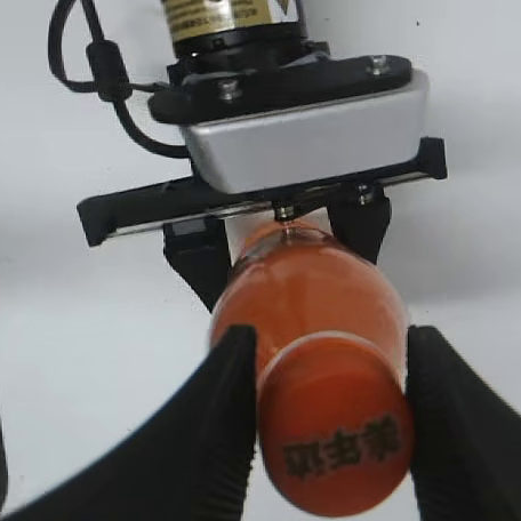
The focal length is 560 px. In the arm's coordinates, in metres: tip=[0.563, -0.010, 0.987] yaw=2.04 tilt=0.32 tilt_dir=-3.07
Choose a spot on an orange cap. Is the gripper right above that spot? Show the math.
Orange cap: pixel (336, 440)
Spot straight below the gripper: (334, 371)
Offset right in the picture ≈ -0.002 m
Offset up in the picture ≈ -0.006 m
Picture right, in the arm's axes = (cos(yaw), sin(yaw)) = (cos(2.04), sin(2.04)) = (-0.452, 0.892)
Picture up, in the arm's axes = (-sin(yaw), cos(yaw)) = (-0.892, -0.452)
Move = offset right * picture right + offset up * picture up = -0.002 * (-0.452, 0.892) + (-0.006) * (-0.892, -0.452) = (0.006, 0.001) m
Target = tip + move = (0.563, -0.010) + (0.006, 0.001) = (0.569, -0.009) m
Length of the move = sqrt(0.006^2 + 0.001^2) = 0.006 m
Lined up (within 0.02 m)? 0.006 < 0.02, so yes
